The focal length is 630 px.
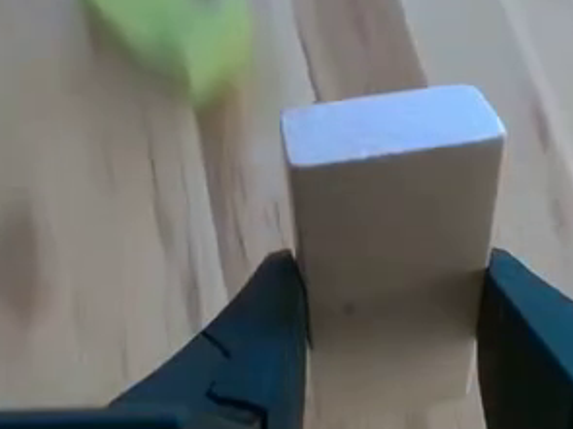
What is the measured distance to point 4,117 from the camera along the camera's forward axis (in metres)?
0.222

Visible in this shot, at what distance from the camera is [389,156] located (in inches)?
3.17

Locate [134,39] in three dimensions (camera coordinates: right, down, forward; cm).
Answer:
(-5.4, -6.2, 22.3)

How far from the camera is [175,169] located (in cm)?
22.1

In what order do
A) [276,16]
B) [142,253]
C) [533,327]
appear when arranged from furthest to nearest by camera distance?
[276,16]
[142,253]
[533,327]

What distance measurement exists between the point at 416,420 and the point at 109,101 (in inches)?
5.92

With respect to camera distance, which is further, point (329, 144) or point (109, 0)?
point (109, 0)

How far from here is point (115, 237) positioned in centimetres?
21.2

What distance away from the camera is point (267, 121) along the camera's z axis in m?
0.229

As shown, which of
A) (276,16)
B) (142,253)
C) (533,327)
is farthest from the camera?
(276,16)

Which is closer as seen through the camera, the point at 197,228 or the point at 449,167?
the point at 449,167

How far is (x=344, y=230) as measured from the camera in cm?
8.7

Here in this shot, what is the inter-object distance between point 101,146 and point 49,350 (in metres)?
0.069

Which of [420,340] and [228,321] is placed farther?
[420,340]

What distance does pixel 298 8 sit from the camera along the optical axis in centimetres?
24.5

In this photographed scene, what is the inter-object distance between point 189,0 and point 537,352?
19.3 cm

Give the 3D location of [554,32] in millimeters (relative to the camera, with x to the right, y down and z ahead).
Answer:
(111, -76, 250)

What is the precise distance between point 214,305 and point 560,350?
14.8cm

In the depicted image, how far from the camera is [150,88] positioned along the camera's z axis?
230mm

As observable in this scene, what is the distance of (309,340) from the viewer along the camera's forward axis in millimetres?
102

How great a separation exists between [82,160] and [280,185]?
0.225 ft

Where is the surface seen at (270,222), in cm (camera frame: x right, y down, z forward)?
(-0.5, 0.2, 21.7)

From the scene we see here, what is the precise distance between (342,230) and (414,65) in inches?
6.70
